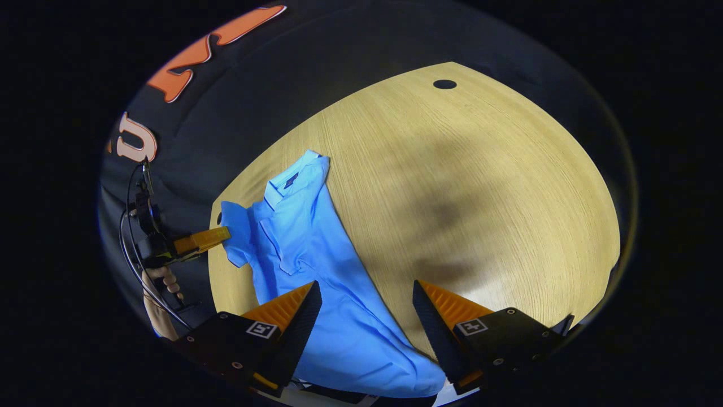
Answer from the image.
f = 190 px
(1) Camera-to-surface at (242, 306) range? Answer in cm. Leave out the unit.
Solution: 31.7
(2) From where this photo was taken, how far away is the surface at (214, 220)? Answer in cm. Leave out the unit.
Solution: 54.8
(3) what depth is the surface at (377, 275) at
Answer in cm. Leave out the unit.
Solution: 21.0
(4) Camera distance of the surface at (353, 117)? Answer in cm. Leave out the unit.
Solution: 35.1
